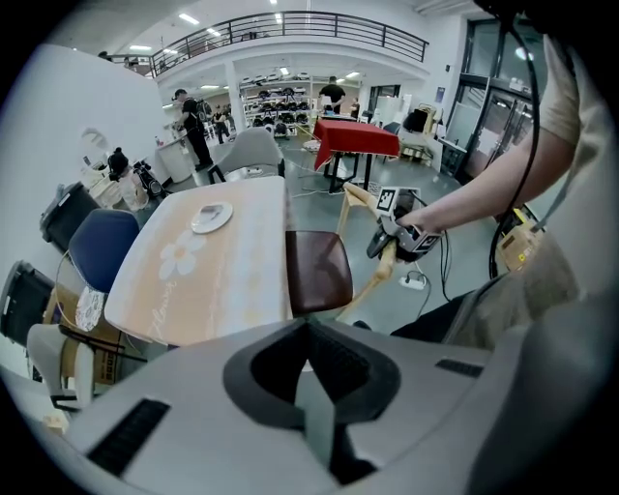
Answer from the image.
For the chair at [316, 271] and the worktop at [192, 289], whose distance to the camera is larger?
the chair
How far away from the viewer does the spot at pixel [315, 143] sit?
1430 mm
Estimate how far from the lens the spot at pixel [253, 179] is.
574 mm
